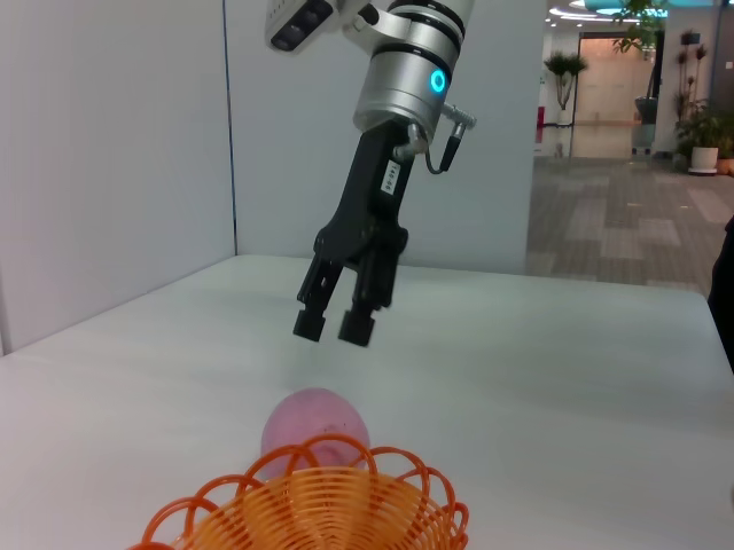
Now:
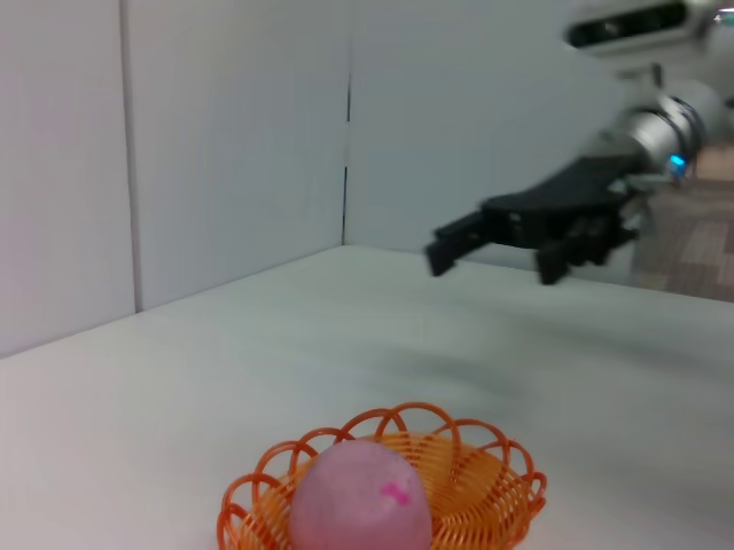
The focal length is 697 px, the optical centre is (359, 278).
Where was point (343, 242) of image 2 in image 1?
[236, 251]
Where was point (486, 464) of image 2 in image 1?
[406, 495]
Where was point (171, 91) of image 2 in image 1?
[21, 105]
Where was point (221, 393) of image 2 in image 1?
[108, 443]
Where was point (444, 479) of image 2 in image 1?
[362, 517]
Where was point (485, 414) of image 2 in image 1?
[398, 430]
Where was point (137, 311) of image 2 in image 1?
[5, 352]
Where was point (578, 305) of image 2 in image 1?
[477, 297]
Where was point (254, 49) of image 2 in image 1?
[113, 54]
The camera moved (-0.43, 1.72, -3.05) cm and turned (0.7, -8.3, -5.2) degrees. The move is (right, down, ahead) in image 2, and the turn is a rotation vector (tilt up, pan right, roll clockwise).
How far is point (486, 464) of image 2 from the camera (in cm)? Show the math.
In image 1: (406, 495)
Lens distortion: small
Without the rotation = (406, 495) rotated by (-0.7, 8.3, 5.2) degrees = (488, 517)
Parallax in y = 517 − 464 = 53 px
Pixels from centre = 517 − 278 = 239 px
Depth = (focal length × move down − pixels from centre × move ahead) / parallax = (697 × 1.72 − 239 × (-3.05)) / 53 = (1198.84 − (-728.95)) / 53 = 1927.79 / 53 = 36.4 cm
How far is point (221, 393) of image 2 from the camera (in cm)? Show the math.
In image 1: (108, 443)
Lens distortion: small
Without the rotation = (108, 443) rotated by (-0.7, 8.3, 5.2) degrees = (203, 427)
Parallax in y = 427 − 393 = 34 px
Pixels from centre = 427 − 278 = 149 px
Depth = (focal length × move down − pixels from centre × move ahead) / parallax = (697 × 1.72 − 149 × (-3.05)) / 34 = (1198.84 − (-454.45)) / 34 = 1653.29 / 34 = 48.6 cm
